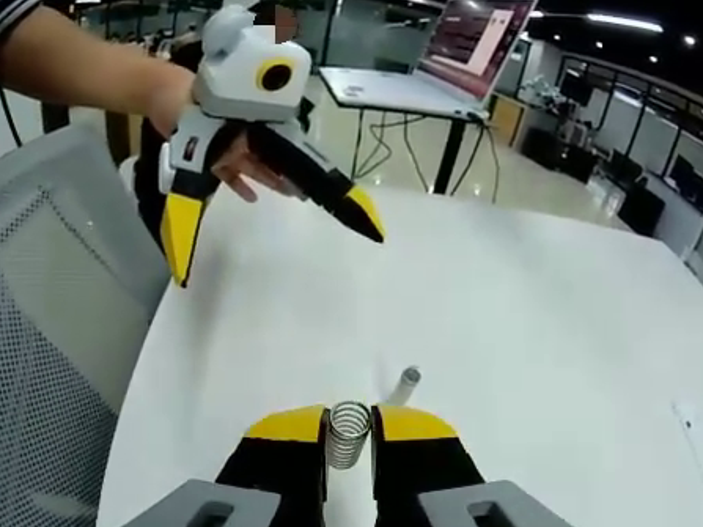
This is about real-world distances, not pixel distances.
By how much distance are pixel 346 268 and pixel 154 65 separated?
278 mm

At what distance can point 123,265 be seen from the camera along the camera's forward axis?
0.810 feet

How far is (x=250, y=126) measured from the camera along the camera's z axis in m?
0.237

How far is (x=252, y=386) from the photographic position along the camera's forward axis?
224 millimetres

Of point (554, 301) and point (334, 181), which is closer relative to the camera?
point (334, 181)

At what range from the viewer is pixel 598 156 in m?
3.678

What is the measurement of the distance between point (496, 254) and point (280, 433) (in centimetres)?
41.7

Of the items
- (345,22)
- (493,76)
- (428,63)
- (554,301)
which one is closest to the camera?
(554,301)

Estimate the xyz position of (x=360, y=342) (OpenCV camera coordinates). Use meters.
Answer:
(0.008, 0.067, 0.278)

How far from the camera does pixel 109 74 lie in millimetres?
194

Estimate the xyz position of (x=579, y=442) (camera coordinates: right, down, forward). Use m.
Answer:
(0.203, 0.157, 0.211)

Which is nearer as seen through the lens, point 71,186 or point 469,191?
point 71,186

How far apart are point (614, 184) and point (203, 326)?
5.079 metres

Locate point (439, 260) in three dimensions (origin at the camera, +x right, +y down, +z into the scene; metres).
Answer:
(0.107, -0.004, 0.397)

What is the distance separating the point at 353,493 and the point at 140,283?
0.251 meters

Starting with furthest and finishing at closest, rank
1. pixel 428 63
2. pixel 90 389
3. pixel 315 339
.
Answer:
pixel 428 63
pixel 315 339
pixel 90 389

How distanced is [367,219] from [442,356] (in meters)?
0.136

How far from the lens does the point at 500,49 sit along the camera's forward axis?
44.2 cm

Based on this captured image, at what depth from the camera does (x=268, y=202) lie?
0.443m

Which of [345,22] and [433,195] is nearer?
[433,195]

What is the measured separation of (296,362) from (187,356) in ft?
0.286

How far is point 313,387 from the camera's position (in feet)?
0.767

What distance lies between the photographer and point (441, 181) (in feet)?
2.650
